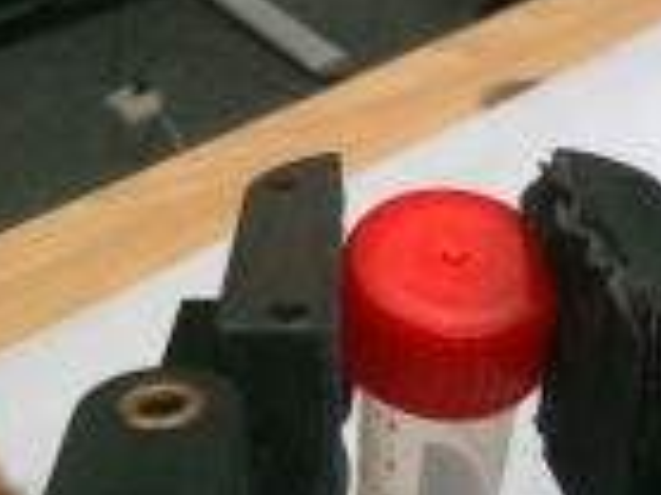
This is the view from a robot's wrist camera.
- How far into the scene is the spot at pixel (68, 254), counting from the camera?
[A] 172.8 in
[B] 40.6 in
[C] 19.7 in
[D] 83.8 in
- [C] 19.7 in
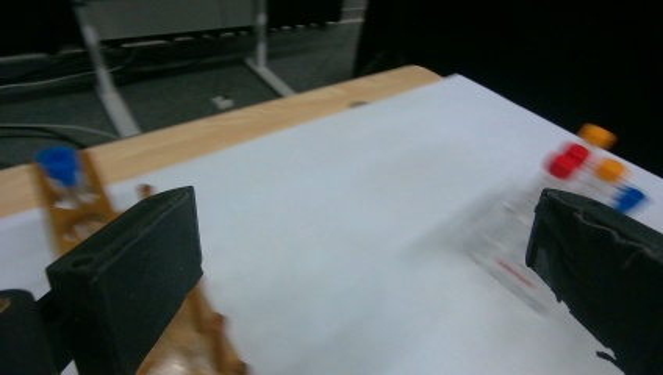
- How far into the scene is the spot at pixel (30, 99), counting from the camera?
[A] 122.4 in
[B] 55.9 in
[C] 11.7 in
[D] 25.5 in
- [B] 55.9 in
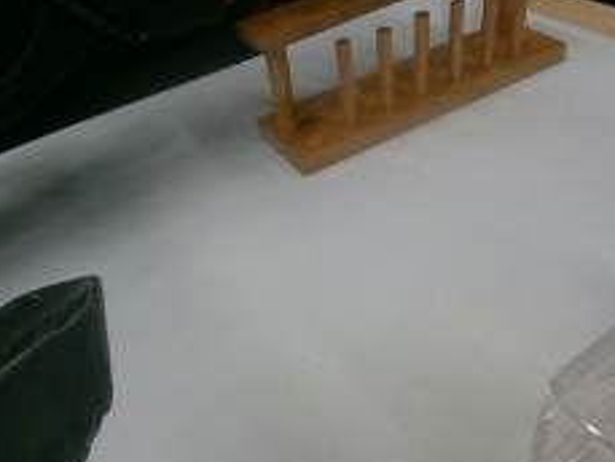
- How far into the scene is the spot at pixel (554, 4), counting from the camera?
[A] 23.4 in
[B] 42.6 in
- [A] 23.4 in
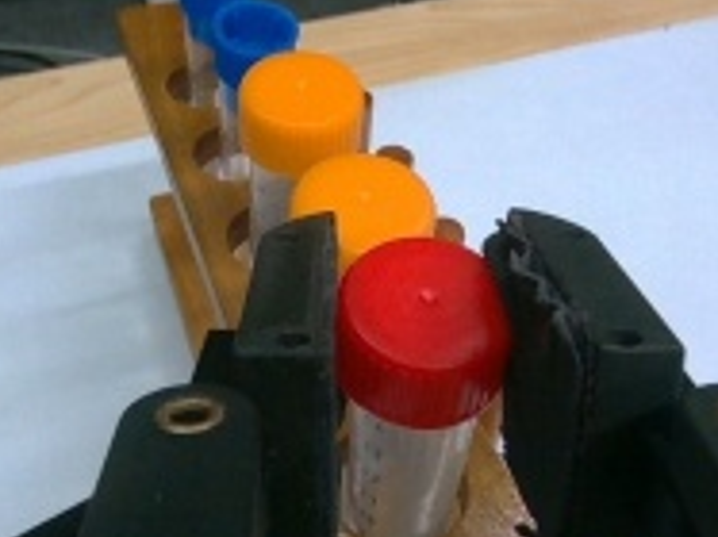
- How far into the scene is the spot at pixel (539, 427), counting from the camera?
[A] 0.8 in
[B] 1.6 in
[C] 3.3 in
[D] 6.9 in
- [C] 3.3 in
